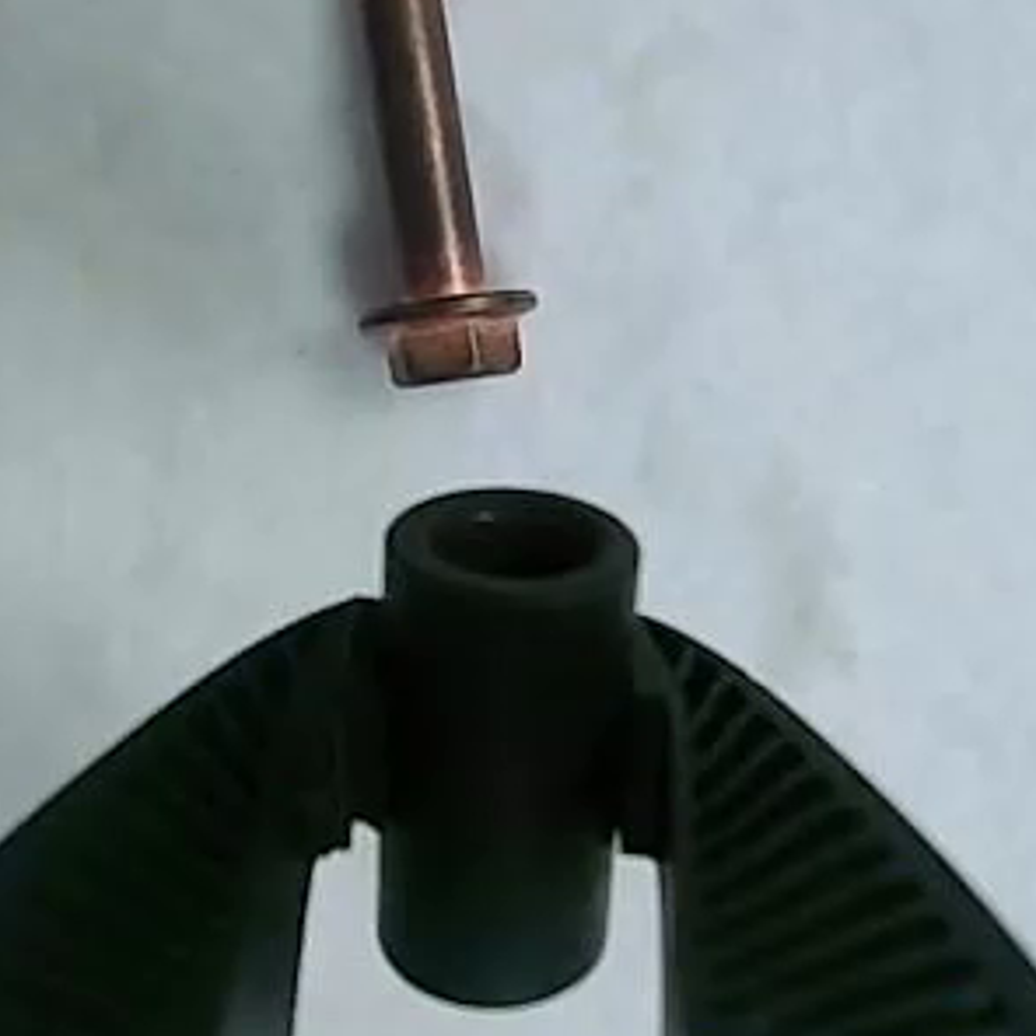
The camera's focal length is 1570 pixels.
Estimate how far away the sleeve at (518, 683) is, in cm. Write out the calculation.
Real size ≈ 4.5 cm
Opposite edges: (518, 491), (518, 1006)
Apparent size = 1006 - 491 = 515 px
Distance from the camera = focal length × real size / apparent size = 1570 × 4.5 / 515 = 13.7 cm
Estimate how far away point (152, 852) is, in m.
0.102
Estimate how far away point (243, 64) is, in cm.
18.7
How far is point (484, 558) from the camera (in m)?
0.143
